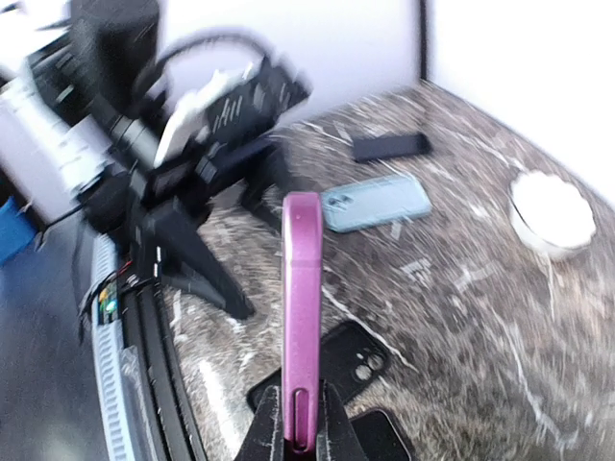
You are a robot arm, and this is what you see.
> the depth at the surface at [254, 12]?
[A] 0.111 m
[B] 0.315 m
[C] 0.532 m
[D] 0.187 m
C
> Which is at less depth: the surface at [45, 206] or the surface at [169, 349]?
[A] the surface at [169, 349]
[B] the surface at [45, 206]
A
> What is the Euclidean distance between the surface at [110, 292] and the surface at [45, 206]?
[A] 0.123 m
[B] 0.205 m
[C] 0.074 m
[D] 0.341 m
D
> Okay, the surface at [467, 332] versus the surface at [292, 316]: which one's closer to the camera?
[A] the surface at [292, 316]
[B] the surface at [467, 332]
A
